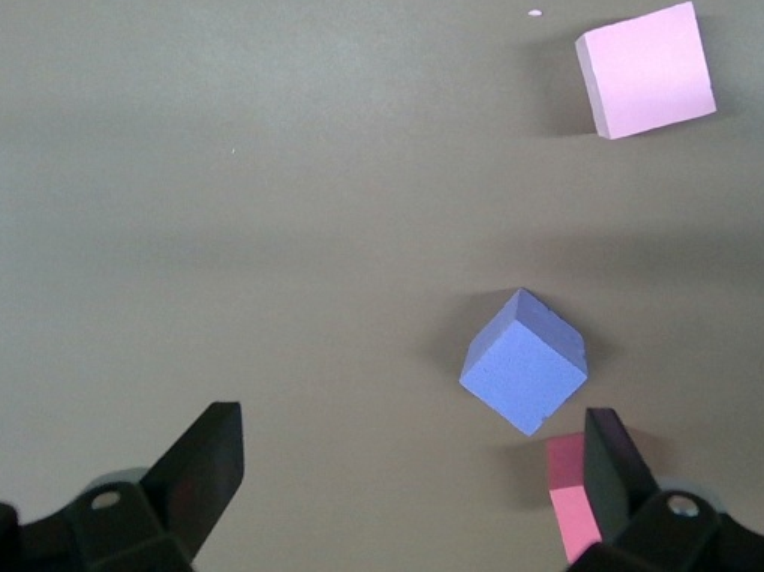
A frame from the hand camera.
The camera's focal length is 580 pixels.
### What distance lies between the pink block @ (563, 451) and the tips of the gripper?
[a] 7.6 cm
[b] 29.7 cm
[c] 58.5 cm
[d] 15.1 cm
[b] 29.7 cm

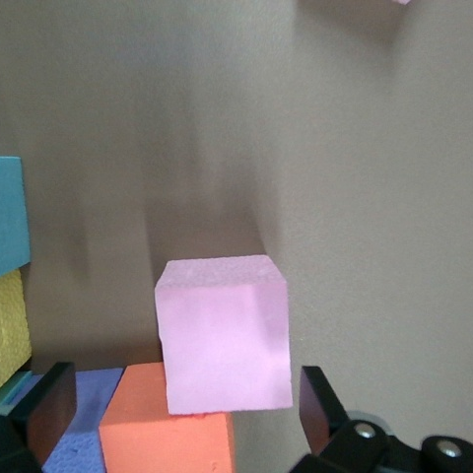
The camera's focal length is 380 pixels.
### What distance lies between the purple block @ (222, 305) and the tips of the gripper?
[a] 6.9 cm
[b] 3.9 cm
[b] 3.9 cm

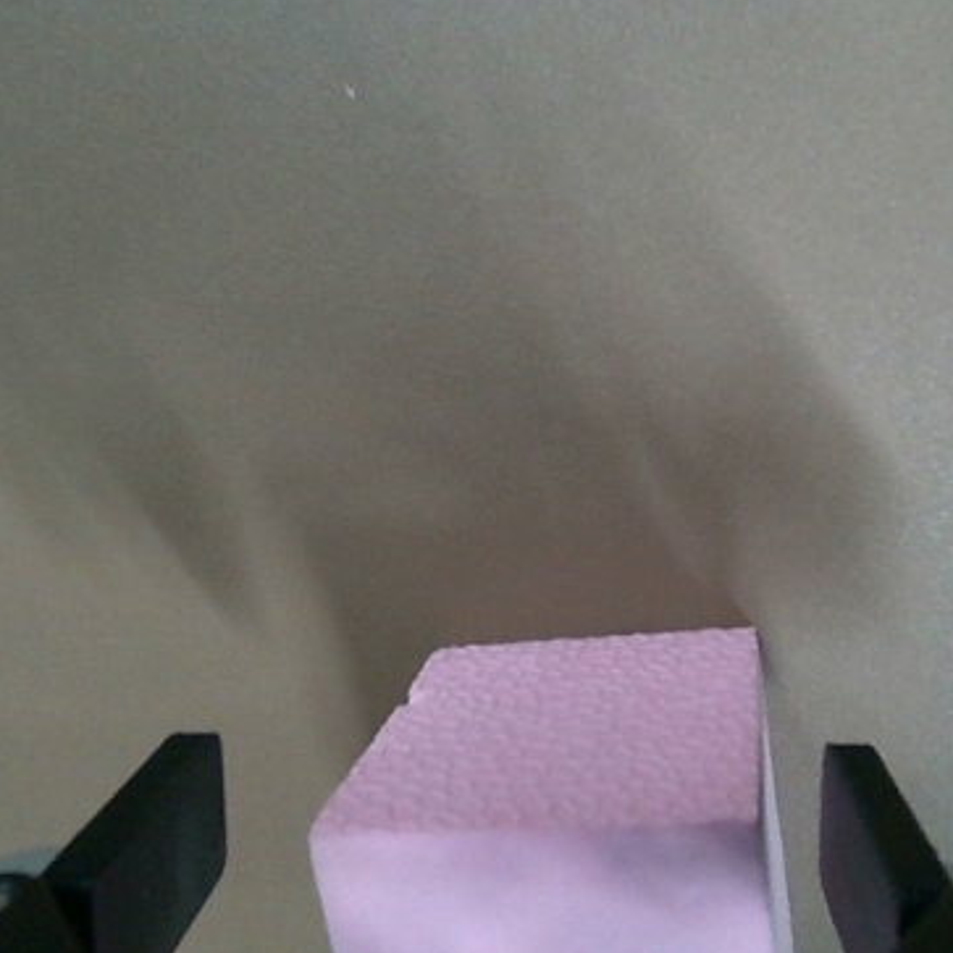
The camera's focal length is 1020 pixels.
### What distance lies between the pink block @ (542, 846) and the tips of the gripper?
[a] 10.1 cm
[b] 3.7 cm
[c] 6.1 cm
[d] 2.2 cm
[b] 3.7 cm

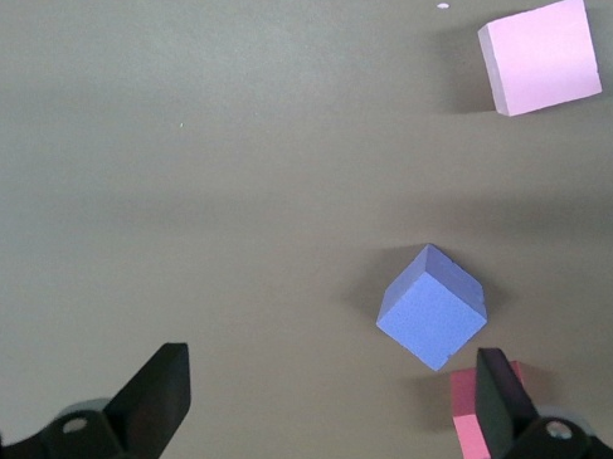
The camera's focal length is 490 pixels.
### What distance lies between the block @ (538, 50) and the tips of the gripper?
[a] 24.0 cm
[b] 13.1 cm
[a] 24.0 cm

